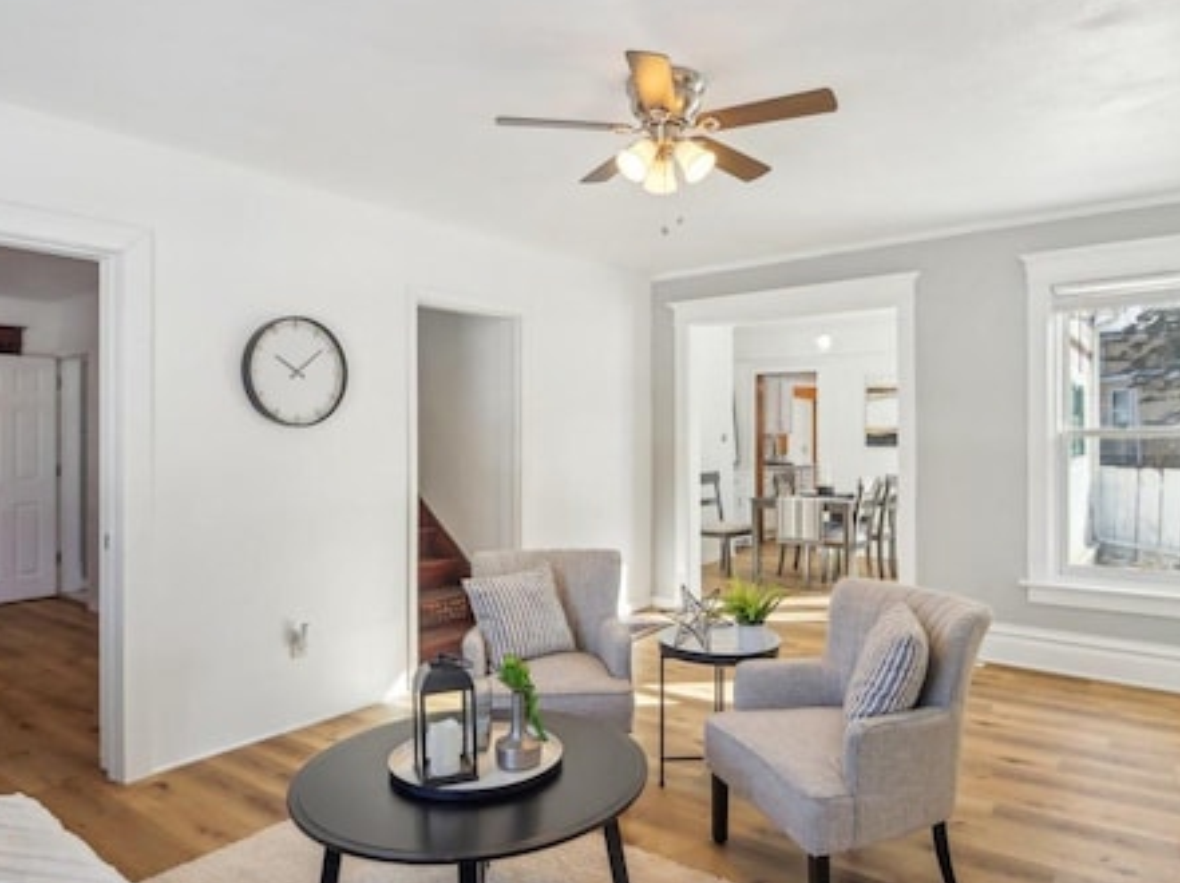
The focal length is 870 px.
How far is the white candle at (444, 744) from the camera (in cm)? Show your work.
Edges: (444, 718), (446, 777)
Real size ≈ 15.0 cm
Apparent size = sqrt((446 - 444)^2 + (777 - 718)^2) = 59 px
Depth = focal length * real size / apparent size = 870 * 15.0 / 59 = 221.2 cm
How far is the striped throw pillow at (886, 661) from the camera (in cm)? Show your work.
Edges: (903, 602), (865, 719)
Real size ≈ 34.5 cm
Apparent size = sqrt((903 - 865)^2 + (719 - 602)^2) = 123 px
Depth = focal length * real size / apparent size = 870 * 34.5 / 123 = 244.0 cm
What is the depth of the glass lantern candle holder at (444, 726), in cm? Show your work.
Edges: (444, 655), (444, 784)
Real size ≈ 33.4 cm
Apparent size = 784 - 655 = 129 px
Depth = focal length * real size / apparent size = 870 * 33.4 / 129 = 225.3 cm
